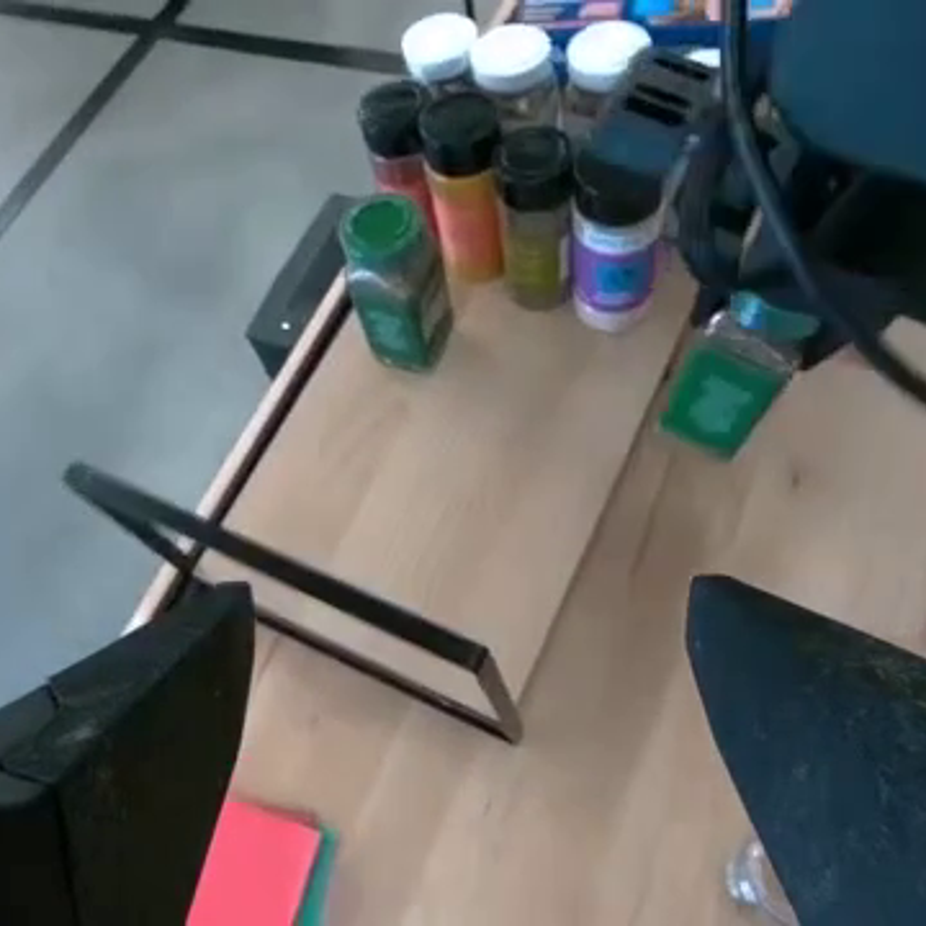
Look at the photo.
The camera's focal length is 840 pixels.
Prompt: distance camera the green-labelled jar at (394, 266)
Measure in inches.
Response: 16.8 in.

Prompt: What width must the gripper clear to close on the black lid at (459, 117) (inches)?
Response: 1.6 in.

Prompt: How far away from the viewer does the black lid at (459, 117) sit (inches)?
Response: 17.7 in.

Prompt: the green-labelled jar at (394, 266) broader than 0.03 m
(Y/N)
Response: Y.

